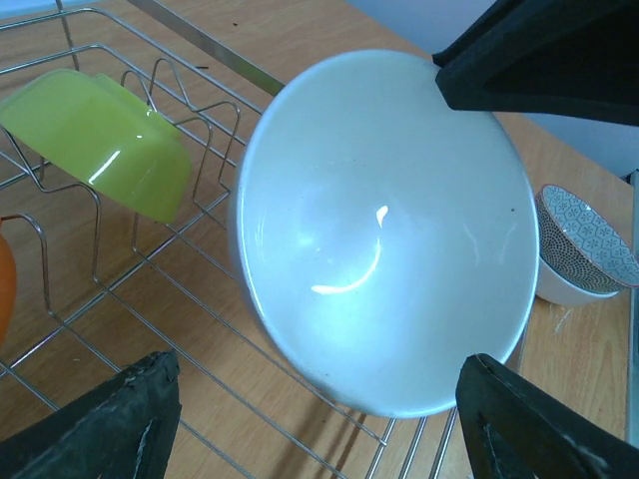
Q: Which of the two, the grey bowl at (573, 256) or the lime green bowl at (81, 120), is closer to the gripper's fingertips right now? Return JSON.
A: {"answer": "lime green bowl"}
Q: Which should be considered farther from the gripper's fingertips, the dish rack at (216, 129) or the white bowl at (384, 237)? Return JSON.
A: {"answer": "dish rack"}
